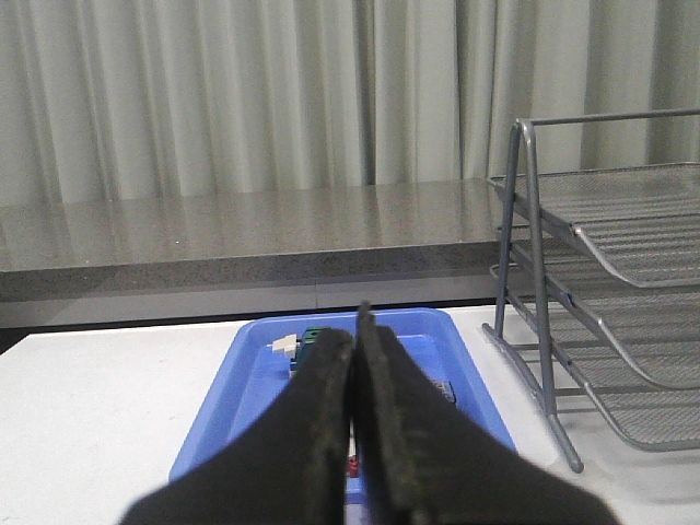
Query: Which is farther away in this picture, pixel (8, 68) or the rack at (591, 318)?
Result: pixel (8, 68)
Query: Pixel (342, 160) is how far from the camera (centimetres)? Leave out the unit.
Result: 130.8
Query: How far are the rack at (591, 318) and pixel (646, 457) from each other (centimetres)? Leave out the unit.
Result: 14.1
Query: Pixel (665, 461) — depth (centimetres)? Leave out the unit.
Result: 42.4
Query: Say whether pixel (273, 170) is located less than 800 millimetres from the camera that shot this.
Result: no
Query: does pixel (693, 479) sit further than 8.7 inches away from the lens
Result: yes
